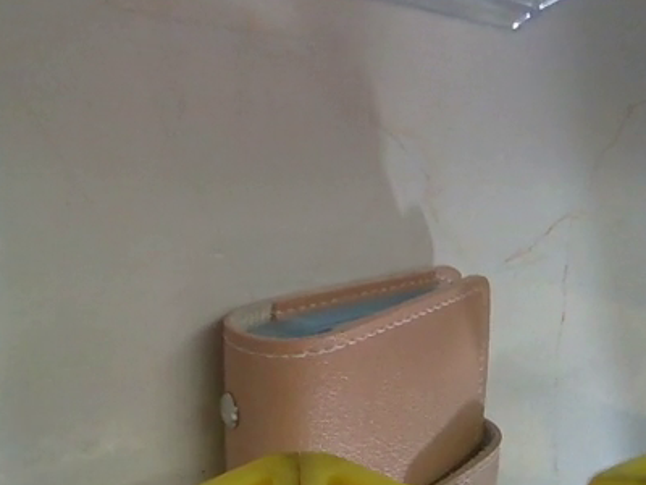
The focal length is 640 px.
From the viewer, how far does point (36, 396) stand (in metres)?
0.102

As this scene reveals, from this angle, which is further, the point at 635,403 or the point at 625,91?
the point at 635,403

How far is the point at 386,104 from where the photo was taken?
14.5cm

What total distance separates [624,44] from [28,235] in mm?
198

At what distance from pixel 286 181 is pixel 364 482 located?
0.067 meters

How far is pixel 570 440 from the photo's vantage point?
0.236m

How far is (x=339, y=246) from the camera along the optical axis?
14.3cm

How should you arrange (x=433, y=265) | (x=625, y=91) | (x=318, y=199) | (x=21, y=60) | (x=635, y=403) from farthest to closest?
1. (x=635, y=403)
2. (x=625, y=91)
3. (x=433, y=265)
4. (x=318, y=199)
5. (x=21, y=60)

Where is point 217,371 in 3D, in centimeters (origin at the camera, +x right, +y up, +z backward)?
(-2.1, -2.6, -12.6)

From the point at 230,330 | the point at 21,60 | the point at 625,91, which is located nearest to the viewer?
the point at 21,60

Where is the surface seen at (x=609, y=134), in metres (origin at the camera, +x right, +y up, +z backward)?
(0.096, 0.036, -0.217)

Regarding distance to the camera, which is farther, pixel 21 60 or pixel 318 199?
pixel 318 199

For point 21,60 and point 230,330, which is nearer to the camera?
point 21,60

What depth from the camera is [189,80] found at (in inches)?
4.41

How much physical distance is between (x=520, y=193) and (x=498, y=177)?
1.3cm

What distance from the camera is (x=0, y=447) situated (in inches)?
3.92

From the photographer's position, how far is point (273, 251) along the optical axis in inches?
5.14

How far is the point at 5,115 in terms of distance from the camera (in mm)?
93

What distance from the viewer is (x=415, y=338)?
0.133m

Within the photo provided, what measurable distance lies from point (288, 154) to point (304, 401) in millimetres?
49

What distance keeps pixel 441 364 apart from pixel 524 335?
70 mm

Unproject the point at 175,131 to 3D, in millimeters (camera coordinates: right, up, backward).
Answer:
(-26, 20, -112)

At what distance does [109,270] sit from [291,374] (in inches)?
1.42
